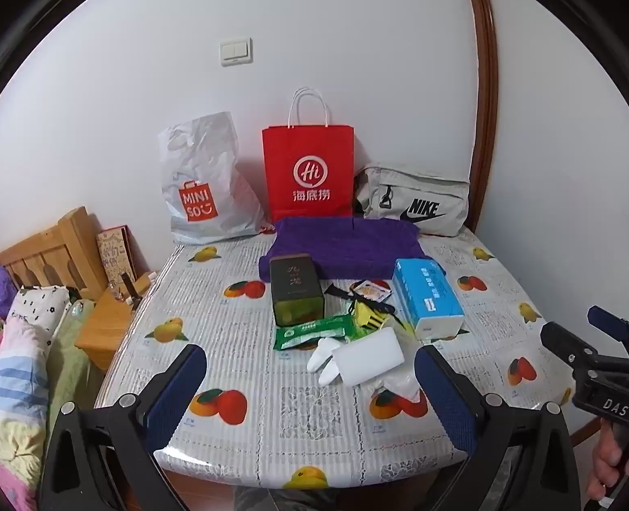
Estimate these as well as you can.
Is the spot at pixel x=259, y=297 farther from the camera than the spot at pixel x=397, y=121, or is it the other way around?
The spot at pixel x=397, y=121
Camera distance of the spot at pixel x=165, y=461 in centimetres?
About 19.1 centimetres
Estimate the camera's range to the spot at pixel x=435, y=196. (in centimetres)
About 63.0 centimetres
The spot at pixel x=433, y=432 and the spot at pixel x=505, y=186: how much farther off is the second one in centimetres?
About 40.0 centimetres
please estimate depth for the spot at pixel x=282, y=190
(in centimetres)
About 63.6 centimetres
For the log: distance between the spot at pixel x=397, y=121 and the spot at pixel x=433, y=432 in centimetres?
About 78.1 centimetres
How far does the spot at pixel x=435, y=196 sit from the spot at pixel x=505, y=186 in centimetres?
About 31.2 centimetres
